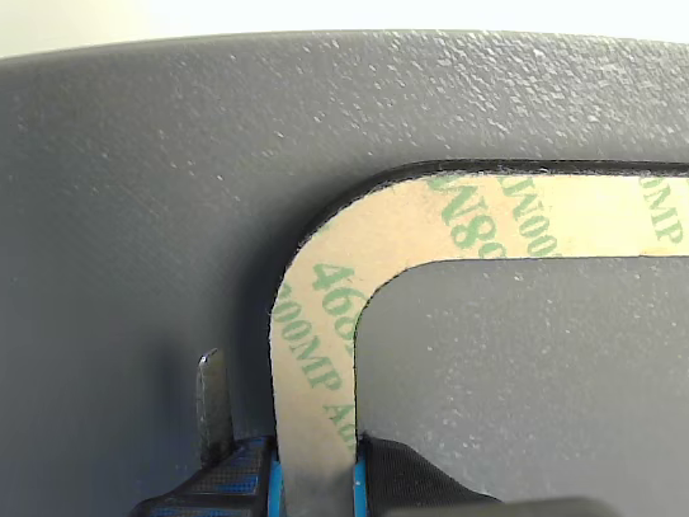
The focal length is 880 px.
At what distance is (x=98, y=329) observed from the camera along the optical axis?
0.134 m

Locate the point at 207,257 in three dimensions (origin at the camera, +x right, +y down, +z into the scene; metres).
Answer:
(-0.020, 0.000, 0.129)

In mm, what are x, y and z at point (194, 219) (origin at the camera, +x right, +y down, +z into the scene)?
(-22, -6, 127)

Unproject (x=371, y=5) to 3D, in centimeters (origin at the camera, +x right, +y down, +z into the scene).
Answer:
(0.4, -3.5, 11.7)

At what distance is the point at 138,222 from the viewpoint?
0.417ft

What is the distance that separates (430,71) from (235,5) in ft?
0.094

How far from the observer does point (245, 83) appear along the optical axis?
119mm

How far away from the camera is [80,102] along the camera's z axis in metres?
0.120

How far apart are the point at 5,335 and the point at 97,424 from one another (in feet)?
0.072

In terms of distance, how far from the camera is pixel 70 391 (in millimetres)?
138

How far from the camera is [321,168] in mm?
123

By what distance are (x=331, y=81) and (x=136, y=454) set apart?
0.233ft

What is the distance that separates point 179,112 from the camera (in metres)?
0.121

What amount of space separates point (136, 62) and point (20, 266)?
38mm

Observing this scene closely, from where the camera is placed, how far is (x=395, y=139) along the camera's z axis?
0.121 m

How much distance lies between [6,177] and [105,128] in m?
0.018

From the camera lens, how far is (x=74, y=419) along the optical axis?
141 mm

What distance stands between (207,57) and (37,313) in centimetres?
5.0
